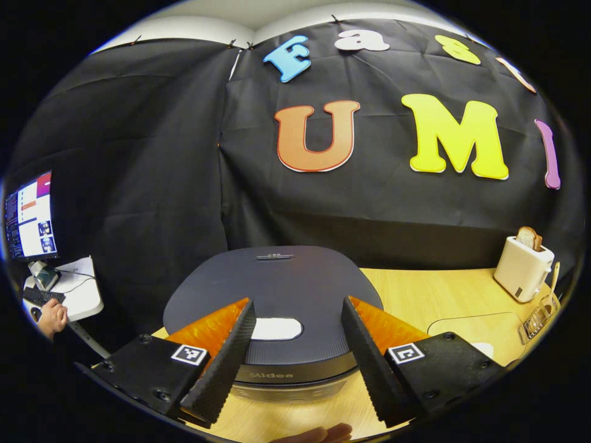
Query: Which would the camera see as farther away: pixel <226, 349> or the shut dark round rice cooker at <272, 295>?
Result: The shut dark round rice cooker at <272, 295>
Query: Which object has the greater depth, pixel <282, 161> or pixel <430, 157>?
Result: Pixel <282, 161>
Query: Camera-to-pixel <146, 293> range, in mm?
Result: 632 millimeters
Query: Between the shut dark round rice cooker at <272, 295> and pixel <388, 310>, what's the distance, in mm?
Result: 327 millimeters
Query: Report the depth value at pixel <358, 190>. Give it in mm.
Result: 535 millimeters
